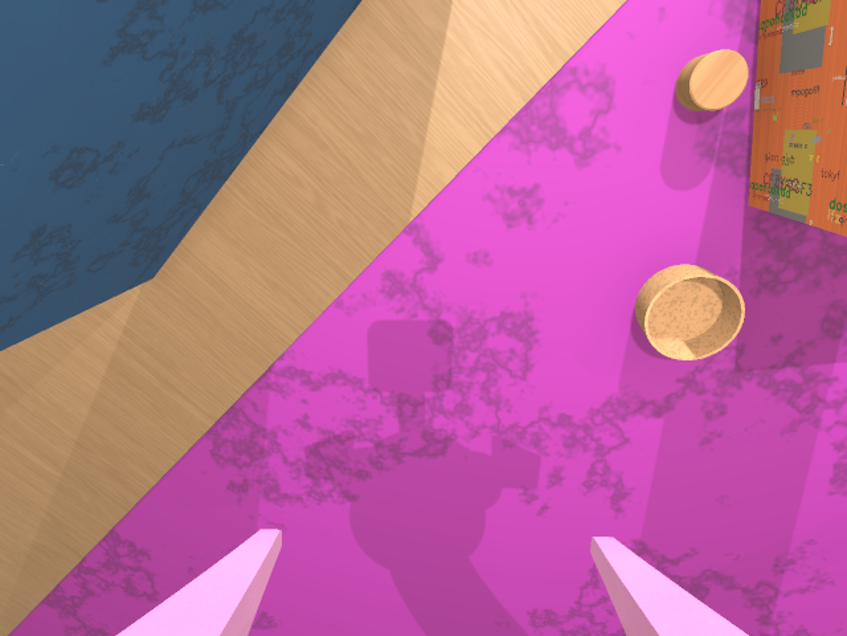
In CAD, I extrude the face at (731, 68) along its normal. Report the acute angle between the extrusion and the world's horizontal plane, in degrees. 90
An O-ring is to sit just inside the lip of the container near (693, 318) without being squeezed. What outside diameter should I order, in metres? 0.053
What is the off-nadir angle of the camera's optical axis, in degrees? 23
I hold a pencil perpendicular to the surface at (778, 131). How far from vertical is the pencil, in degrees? 90
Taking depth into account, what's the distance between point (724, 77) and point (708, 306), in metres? 0.135
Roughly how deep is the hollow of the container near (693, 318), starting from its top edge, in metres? 0.021
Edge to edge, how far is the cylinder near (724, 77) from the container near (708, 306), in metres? 0.088
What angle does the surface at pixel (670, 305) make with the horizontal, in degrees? 0
